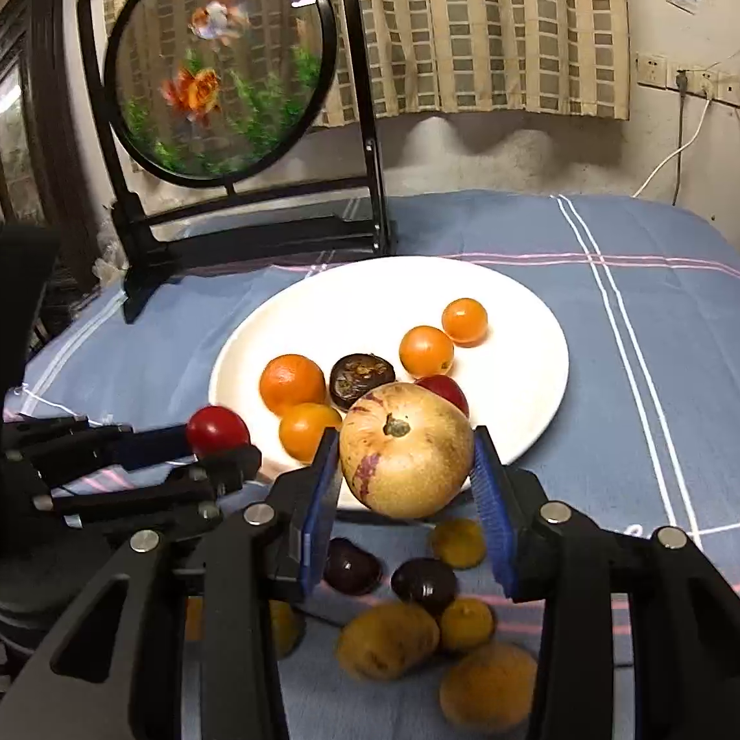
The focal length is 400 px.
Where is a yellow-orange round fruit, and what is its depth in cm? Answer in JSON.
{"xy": [426, 348], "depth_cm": 26.7}
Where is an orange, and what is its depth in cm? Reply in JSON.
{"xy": [292, 380], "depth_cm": 24.3}
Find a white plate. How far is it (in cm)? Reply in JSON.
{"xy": [361, 307], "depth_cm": 35.8}
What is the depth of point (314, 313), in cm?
35.3
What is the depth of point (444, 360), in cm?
26.7
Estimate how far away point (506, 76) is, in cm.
76.4
